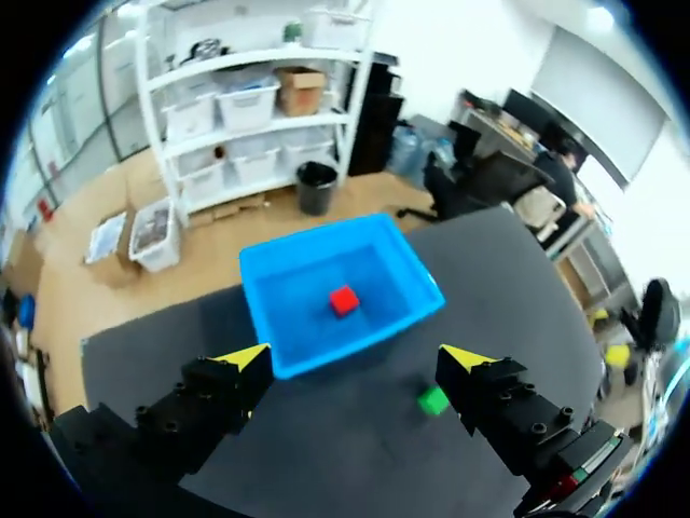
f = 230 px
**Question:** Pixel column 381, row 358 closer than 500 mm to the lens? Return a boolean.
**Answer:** true

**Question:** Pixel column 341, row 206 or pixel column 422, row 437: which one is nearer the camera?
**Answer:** Between pixel column 422, row 437 and pixel column 341, row 206, the nearer to the camera turns out to be pixel column 422, row 437.

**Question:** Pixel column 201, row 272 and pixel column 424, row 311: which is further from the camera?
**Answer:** Out of pixel column 201, row 272 and pixel column 424, row 311, the one further from the camera is pixel column 201, row 272.

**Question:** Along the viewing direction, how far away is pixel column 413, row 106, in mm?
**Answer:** The depth of pixel column 413, row 106 is 1641 mm.

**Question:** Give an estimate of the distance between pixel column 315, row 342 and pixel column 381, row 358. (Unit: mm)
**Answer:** A string stretched from pixel column 315, row 342 to pixel column 381, row 358 would measure 93 mm.

